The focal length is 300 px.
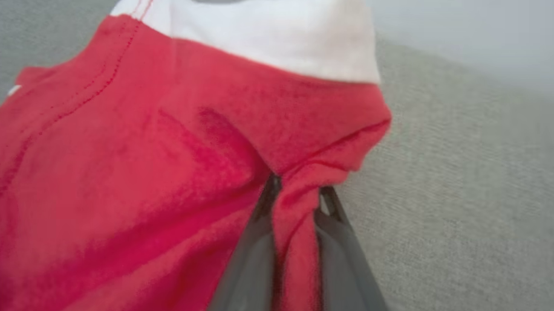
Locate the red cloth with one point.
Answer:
(120, 183)

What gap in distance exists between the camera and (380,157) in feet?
0.52

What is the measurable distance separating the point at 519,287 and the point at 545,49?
0.30m

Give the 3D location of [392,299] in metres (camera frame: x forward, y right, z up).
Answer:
(0.122, 0.048, -0.061)

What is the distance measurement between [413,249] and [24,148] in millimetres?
181

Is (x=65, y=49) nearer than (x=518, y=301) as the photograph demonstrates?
No

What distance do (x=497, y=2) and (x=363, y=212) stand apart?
296mm

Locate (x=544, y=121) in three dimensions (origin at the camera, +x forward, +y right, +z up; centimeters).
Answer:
(19.4, 19.3, 2.4)

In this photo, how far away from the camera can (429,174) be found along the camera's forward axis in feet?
0.51

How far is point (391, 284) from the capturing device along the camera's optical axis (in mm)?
125

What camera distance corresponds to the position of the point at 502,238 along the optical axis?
5.49 inches

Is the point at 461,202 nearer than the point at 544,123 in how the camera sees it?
Yes

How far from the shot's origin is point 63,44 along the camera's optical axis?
0.604ft

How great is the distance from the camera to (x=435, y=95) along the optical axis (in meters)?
0.19

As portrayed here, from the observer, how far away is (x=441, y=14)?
31.3 cm

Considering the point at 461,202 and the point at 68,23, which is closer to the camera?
the point at 461,202

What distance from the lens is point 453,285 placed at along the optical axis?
0.13 meters

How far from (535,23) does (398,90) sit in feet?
0.74
